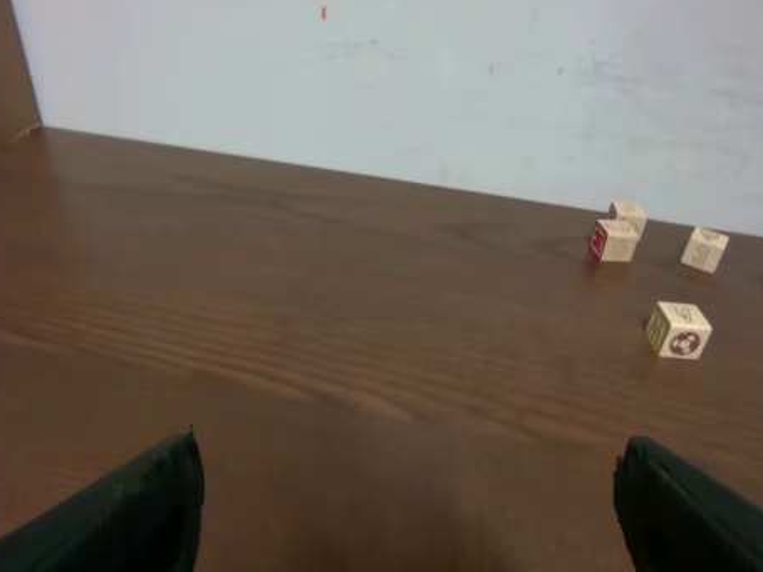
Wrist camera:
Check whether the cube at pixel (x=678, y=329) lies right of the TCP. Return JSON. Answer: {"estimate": true}
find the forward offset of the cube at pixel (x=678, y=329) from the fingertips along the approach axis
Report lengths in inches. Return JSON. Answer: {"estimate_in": 10.0}
